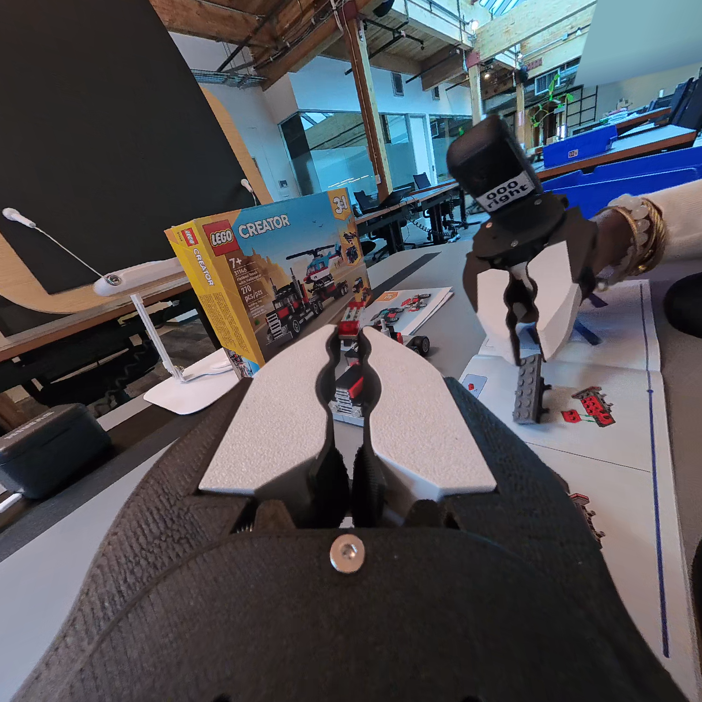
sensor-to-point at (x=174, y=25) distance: 11.1 ft
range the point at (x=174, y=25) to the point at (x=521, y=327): 17.4 ft
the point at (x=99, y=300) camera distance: 1.0 ft
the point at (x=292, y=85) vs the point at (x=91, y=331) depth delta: 10.9 ft
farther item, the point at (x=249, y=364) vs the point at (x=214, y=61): the point at (x=214, y=61)
